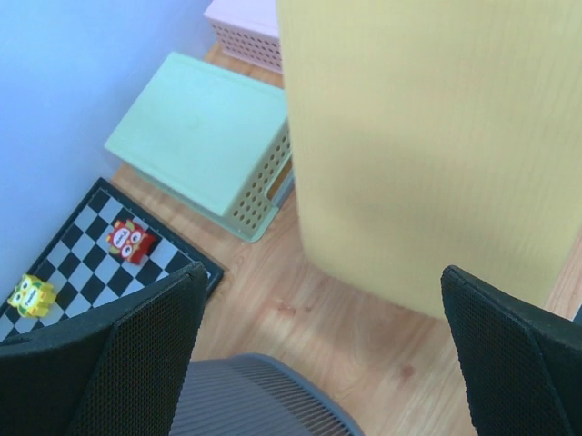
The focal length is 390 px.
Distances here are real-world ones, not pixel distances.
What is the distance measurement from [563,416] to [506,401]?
2.5 centimetres

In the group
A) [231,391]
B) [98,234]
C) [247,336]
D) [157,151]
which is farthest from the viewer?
[98,234]

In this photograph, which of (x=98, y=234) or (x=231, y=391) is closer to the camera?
(x=231, y=391)

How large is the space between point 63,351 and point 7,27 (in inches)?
24.04

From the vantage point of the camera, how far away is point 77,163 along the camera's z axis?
0.668 metres

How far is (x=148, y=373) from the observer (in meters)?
0.106

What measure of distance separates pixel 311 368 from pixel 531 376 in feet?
1.375

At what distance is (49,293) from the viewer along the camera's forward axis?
0.633 m

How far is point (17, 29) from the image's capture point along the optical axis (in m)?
0.532

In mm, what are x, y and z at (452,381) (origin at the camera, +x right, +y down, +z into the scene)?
(175, 177, 409)

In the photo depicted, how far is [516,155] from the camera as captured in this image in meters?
0.190

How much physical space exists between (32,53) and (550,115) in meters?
0.629

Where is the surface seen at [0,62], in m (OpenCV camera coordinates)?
(-0.372, -0.201, 0.535)

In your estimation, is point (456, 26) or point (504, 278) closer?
point (456, 26)

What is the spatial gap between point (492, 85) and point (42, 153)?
0.647 m

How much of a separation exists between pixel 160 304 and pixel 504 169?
0.584 feet

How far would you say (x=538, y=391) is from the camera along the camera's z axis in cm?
7.8

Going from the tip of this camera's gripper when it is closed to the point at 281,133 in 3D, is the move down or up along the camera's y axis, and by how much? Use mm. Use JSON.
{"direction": "up", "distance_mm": 130}

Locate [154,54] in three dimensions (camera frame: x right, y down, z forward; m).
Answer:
(-0.227, -0.274, 0.676)

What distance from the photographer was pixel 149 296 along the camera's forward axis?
0.111 metres

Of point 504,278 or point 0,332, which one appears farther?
point 0,332

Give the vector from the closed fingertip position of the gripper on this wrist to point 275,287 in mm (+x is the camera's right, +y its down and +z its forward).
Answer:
(-32, 73, 378)

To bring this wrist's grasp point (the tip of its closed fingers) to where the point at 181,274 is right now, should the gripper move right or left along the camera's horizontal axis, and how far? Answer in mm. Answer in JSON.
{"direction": "left", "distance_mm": 48}

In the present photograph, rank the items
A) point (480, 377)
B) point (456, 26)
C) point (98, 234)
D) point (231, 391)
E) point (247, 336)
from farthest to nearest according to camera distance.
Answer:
1. point (98, 234)
2. point (247, 336)
3. point (231, 391)
4. point (456, 26)
5. point (480, 377)

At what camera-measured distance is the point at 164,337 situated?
115mm

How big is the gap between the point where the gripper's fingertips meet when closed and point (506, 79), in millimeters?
123

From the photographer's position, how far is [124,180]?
0.703 m
